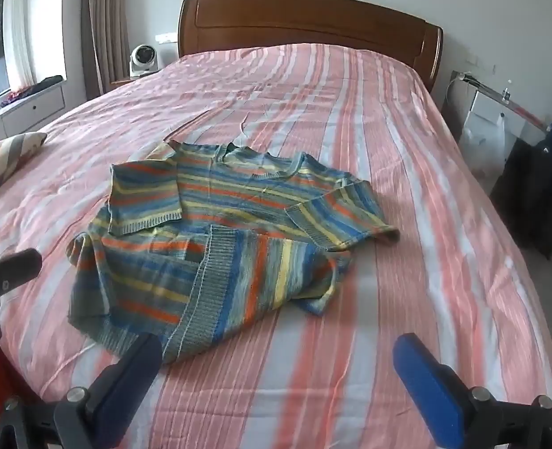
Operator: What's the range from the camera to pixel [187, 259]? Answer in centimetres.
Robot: 29 cm
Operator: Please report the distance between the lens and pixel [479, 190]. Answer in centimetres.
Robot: 61 cm
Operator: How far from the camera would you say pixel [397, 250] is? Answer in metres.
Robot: 0.36 m
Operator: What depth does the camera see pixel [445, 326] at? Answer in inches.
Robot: 10 in
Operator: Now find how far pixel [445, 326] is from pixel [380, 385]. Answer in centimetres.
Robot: 12 cm
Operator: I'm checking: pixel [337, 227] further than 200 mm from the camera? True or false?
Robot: true
